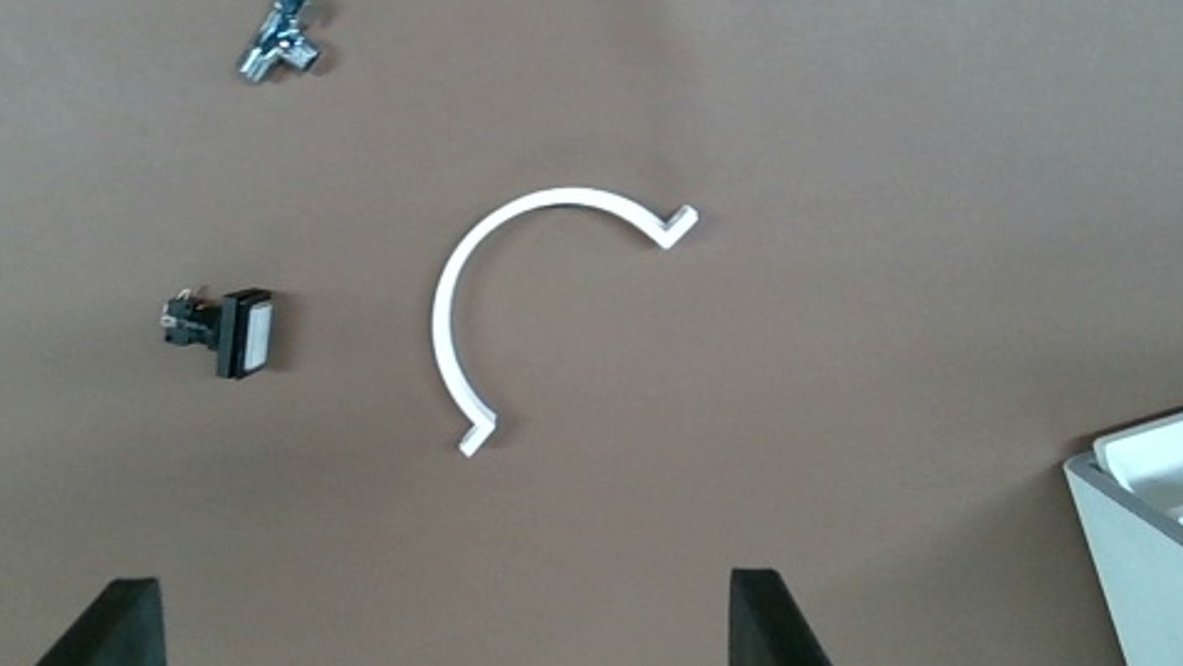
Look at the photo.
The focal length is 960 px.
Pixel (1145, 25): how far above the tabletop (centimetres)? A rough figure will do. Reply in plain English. Its height is 0 cm.
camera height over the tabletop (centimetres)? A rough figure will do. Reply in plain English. It's 58 cm up.
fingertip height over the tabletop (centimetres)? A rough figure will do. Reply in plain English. The tips are 42 cm up.
